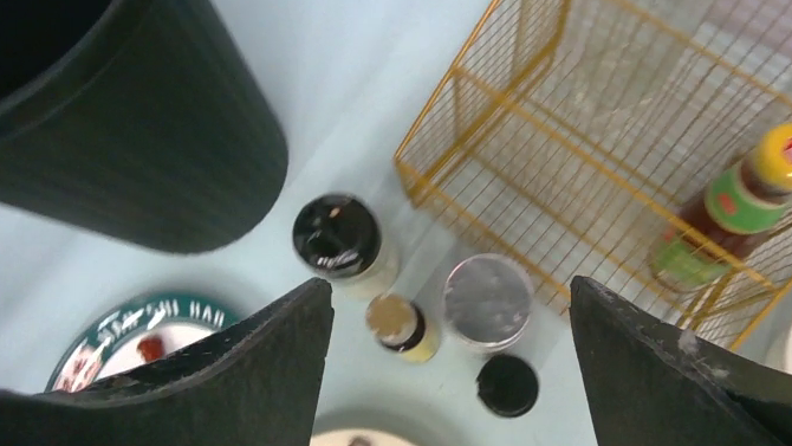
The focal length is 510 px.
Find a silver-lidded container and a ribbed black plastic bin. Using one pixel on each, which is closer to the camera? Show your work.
Silver-lidded container: at (487, 285), depth: about 31.2 cm
Ribbed black plastic bin: at (115, 130), depth: about 28.0 cm
Compare the depths: 28.0 < 31.2
Closer: ribbed black plastic bin
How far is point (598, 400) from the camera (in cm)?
12.2
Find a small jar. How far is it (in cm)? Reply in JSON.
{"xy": [342, 246], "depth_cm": 36.2}
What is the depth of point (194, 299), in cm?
45.0
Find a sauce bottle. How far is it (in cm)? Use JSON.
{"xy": [734, 211], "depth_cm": 28.9}
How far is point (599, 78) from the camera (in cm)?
39.6
